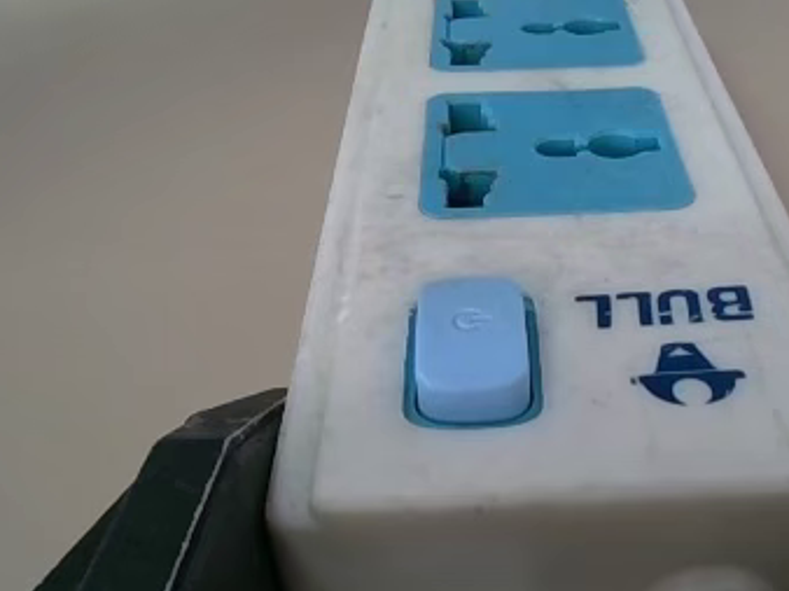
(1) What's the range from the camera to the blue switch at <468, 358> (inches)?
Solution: The blue switch at <468, 358> lies at roughly 3.3 inches from the camera.
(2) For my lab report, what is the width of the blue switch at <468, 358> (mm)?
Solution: The breadth of the blue switch at <468, 358> is about 12 millimetres.
